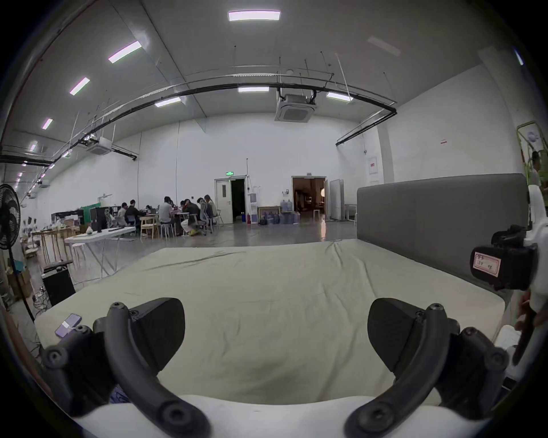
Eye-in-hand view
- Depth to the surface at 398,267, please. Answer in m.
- Roughly 0.722 m from the viewpoint.
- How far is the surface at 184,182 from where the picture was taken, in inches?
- Roughly 263.4 in.
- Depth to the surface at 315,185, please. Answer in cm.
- 791.8 cm, roughly.
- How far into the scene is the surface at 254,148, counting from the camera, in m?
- Close to 6.900 m.
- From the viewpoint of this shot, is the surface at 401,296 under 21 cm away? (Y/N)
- N.
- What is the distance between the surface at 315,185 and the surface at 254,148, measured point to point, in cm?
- Somewhere around 349.9 cm.
